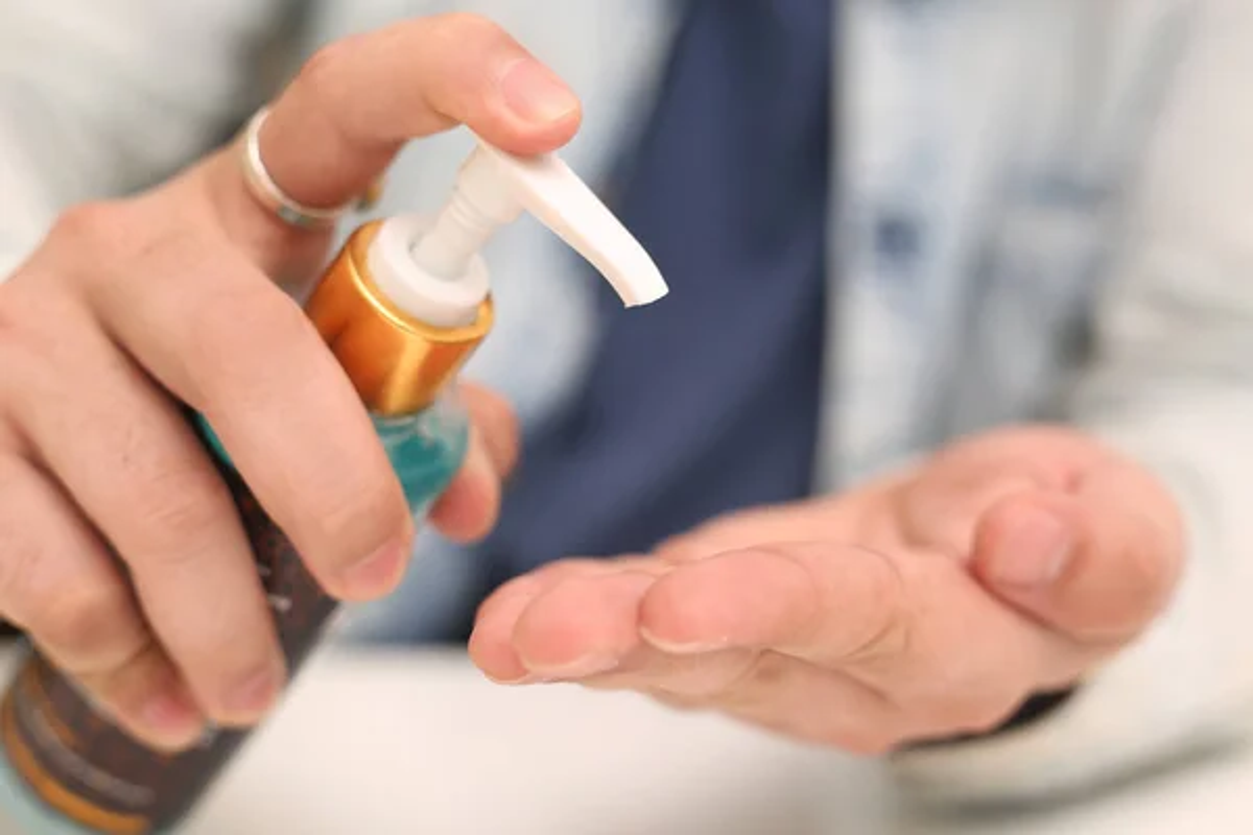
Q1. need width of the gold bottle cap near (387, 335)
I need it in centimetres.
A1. Roughly 2.6 centimetres.

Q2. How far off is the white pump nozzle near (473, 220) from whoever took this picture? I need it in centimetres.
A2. Approximately 29.8 centimetres.

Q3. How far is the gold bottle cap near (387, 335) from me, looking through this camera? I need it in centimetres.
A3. Around 30.2 centimetres.

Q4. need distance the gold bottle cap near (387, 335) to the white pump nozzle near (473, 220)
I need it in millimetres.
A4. Looks like 23 millimetres.

